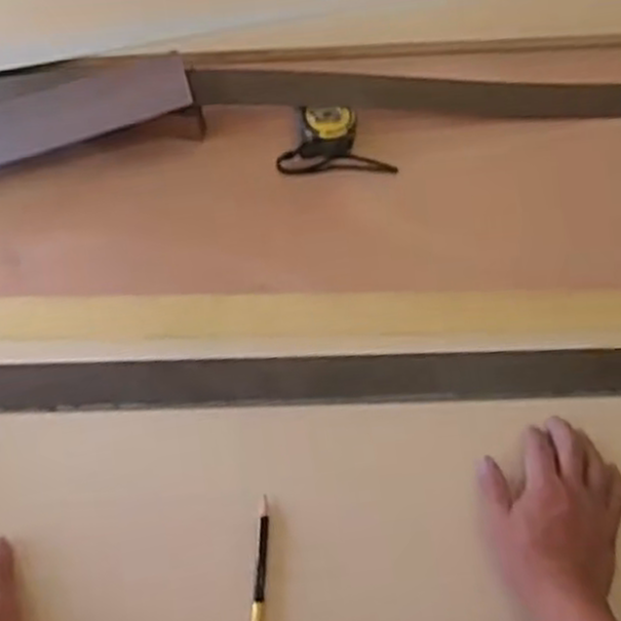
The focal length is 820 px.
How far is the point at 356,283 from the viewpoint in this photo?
33.64 inches

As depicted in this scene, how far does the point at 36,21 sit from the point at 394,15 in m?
0.446

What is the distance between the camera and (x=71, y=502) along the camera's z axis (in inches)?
27.73

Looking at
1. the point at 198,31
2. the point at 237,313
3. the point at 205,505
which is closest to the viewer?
the point at 205,505

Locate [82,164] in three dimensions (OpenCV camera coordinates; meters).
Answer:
(-0.246, -0.159, 0.891)

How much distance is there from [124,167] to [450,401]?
42.9 cm

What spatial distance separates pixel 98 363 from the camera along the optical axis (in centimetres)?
74.3

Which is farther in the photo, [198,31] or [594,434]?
[198,31]

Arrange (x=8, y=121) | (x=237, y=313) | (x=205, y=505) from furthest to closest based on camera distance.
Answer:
(x=8, y=121) > (x=237, y=313) > (x=205, y=505)

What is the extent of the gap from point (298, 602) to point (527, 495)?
19.9cm

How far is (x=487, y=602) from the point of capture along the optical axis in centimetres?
63.6

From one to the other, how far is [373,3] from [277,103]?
9.34 inches

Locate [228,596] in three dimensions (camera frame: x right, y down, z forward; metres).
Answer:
(-0.064, 0.227, 0.666)

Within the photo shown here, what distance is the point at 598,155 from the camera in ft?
2.776

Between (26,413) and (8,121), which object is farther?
(8,121)

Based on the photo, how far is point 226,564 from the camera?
2.224 ft

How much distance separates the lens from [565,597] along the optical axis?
0.594 m

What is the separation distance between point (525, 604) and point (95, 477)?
366 mm

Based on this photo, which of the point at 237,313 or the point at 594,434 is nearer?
the point at 594,434

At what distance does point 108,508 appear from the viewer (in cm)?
70.5

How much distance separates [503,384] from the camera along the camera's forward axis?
730 millimetres

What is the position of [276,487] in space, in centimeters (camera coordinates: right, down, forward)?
(-2.8, 14.7, 69.6)

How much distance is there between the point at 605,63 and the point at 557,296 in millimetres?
310
